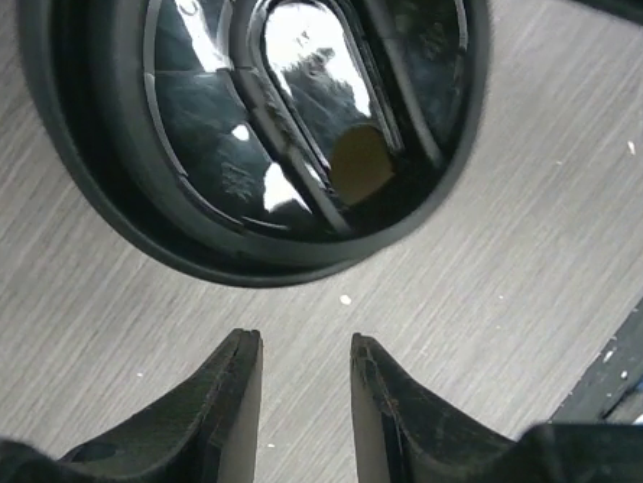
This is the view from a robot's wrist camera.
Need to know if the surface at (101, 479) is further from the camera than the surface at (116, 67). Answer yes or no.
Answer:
no
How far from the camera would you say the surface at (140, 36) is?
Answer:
Roughly 0.083 metres.
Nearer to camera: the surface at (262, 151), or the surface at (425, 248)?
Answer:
The surface at (262, 151), by the look of it.
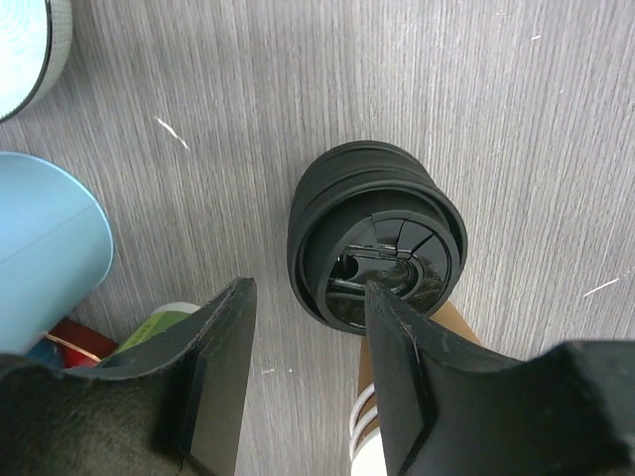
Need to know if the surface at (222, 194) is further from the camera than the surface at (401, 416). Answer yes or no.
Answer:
yes
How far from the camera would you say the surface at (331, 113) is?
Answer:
Roughly 0.219 metres.
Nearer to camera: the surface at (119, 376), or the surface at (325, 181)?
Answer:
The surface at (119, 376), by the look of it.
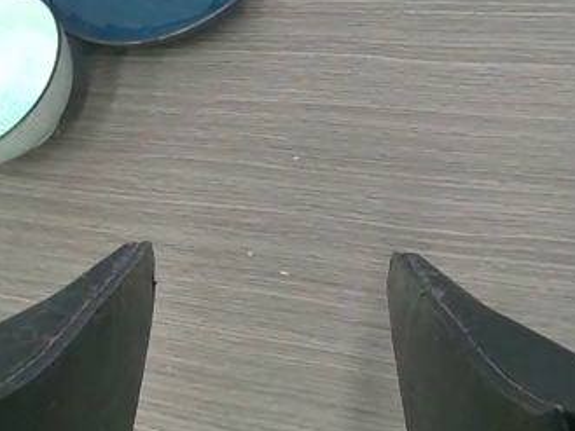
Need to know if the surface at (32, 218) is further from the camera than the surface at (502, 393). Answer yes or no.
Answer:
yes
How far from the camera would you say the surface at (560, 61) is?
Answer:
Roughly 0.353 metres.
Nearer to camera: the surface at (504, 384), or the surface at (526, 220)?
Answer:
The surface at (504, 384), by the look of it.
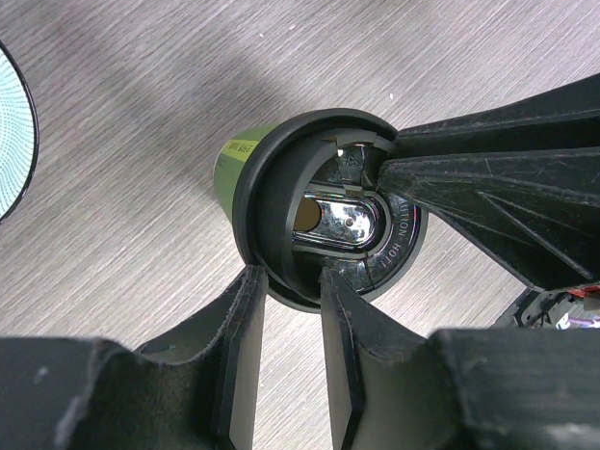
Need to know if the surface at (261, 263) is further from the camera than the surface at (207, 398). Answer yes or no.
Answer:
yes
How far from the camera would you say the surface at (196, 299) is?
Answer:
Roughly 0.264 metres.
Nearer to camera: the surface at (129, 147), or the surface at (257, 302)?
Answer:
The surface at (257, 302), by the look of it.
